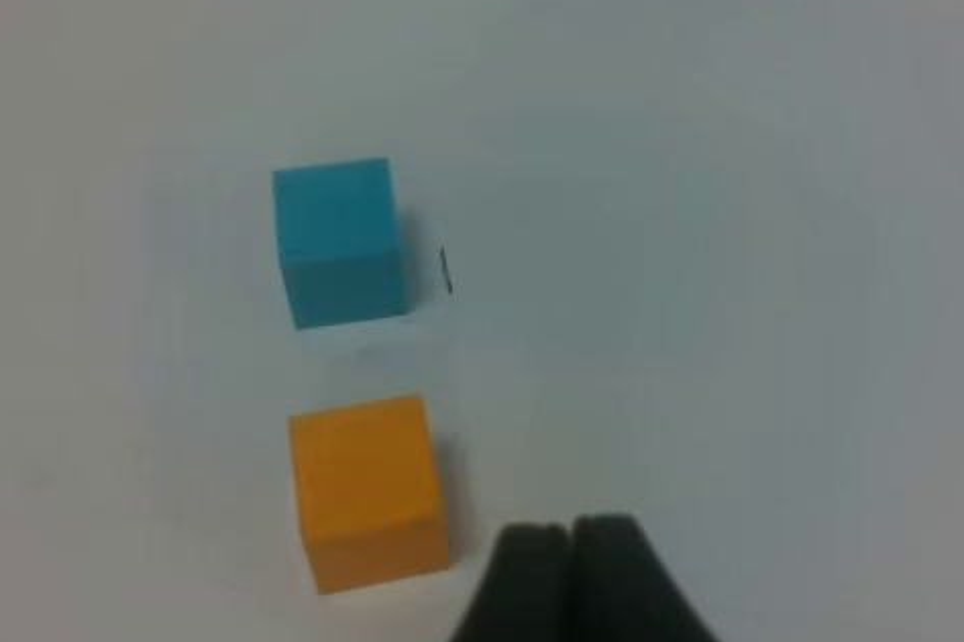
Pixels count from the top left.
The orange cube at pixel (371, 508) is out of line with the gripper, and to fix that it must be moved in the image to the right.
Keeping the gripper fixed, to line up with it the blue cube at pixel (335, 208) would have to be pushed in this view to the right.
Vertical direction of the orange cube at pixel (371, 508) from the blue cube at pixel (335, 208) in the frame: down
